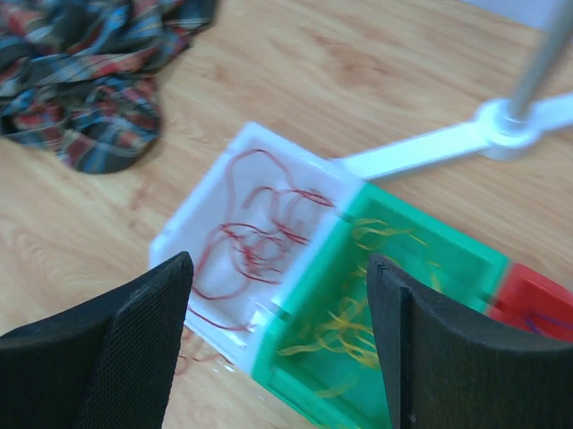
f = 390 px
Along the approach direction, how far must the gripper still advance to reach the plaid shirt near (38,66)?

about 12.1 in

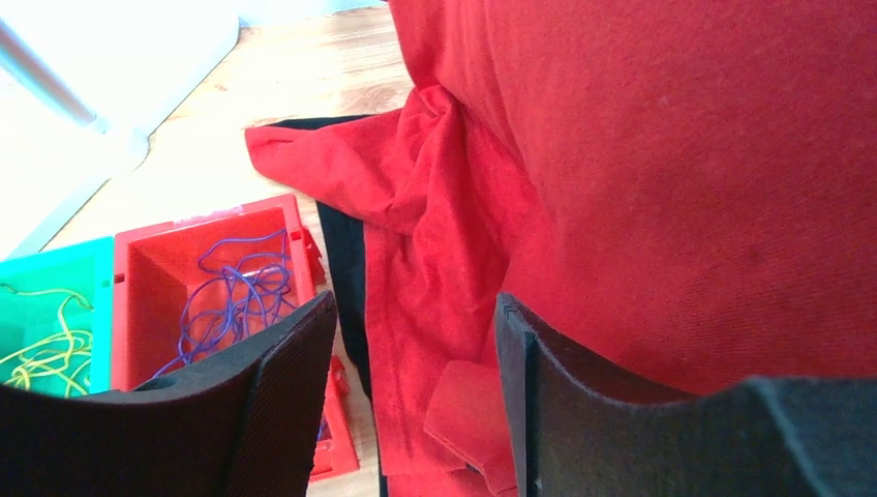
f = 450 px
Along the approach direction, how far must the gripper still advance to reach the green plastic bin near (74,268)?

about 3.7 in

